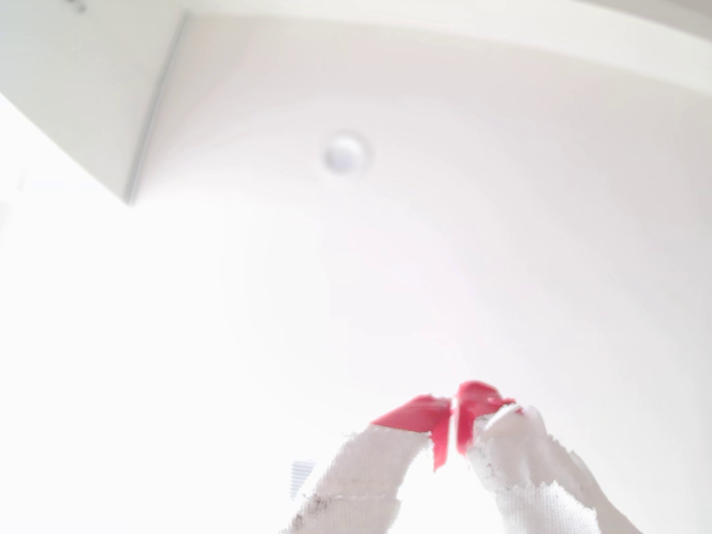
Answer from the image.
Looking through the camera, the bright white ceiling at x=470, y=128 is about 66.8 cm away.
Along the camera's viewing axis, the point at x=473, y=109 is 67.3 cm out.
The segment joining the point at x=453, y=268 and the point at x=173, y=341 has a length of 31.8 cm.
